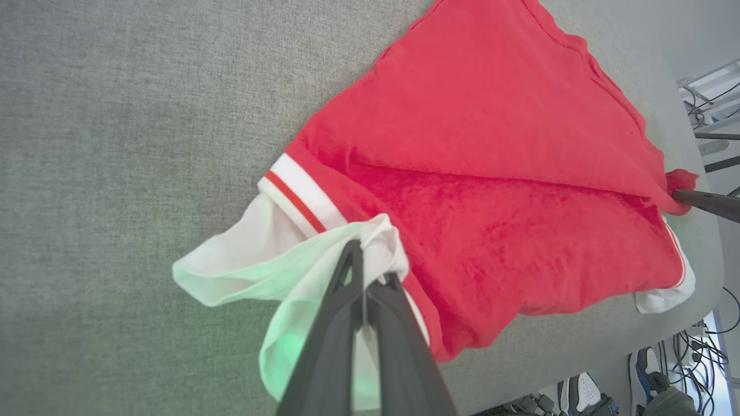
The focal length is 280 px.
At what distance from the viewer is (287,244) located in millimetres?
121

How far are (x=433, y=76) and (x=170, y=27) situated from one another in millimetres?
141

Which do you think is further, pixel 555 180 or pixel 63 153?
pixel 555 180

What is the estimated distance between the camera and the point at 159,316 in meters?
0.116

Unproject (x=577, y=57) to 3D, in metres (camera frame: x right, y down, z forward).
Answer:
(0.199, -0.158, 0.262)

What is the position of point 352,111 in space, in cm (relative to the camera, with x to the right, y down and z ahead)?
(-0.9, -5.7, 14.6)

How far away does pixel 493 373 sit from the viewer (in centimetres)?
20.0

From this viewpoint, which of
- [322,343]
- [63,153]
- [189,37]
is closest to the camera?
[322,343]

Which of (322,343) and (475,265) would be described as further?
(475,265)

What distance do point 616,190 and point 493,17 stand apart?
0.563ft

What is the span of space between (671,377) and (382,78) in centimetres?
138.9

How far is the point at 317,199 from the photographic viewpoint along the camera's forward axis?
0.408ft

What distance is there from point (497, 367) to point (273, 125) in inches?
8.51

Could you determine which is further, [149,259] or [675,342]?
[675,342]

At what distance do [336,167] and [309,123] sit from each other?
2.4cm

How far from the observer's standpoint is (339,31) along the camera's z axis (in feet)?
0.526

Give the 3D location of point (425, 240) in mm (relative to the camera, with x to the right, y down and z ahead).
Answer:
(31, 11, 158)

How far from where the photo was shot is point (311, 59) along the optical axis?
15.1 centimetres

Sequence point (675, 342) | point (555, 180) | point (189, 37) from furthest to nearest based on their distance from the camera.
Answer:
1. point (675, 342)
2. point (555, 180)
3. point (189, 37)

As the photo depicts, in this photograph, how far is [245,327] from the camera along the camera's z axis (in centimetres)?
12.9

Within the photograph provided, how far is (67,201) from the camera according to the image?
10.5 cm

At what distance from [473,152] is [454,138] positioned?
1.5 centimetres

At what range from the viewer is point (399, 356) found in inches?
2.47
